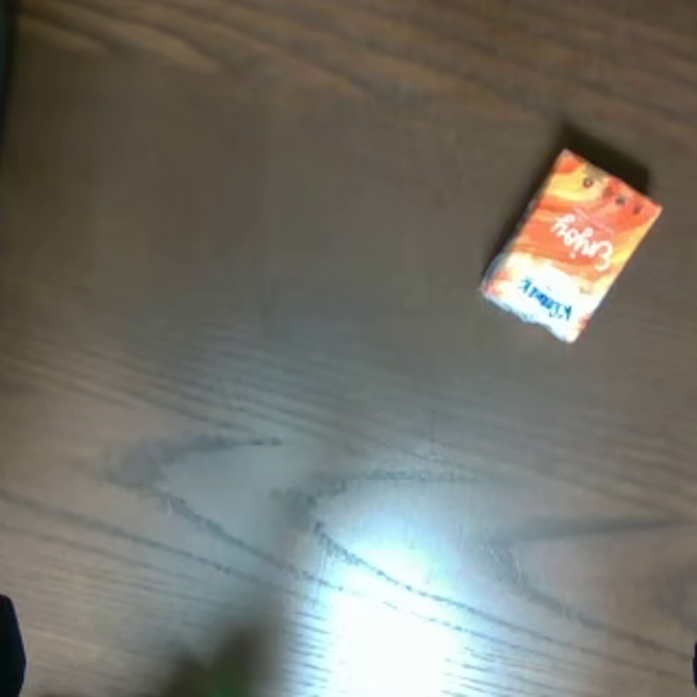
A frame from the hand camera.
Query: Could you tell me the width of the orange box?
Result: Roughly 5 cm.
Query: Estimate the physical length of the orange box from the picture.
Result: Roughly 7 cm.
Query: Please report the distance between the lens and the orange box.
Result: Roughly 31 cm.
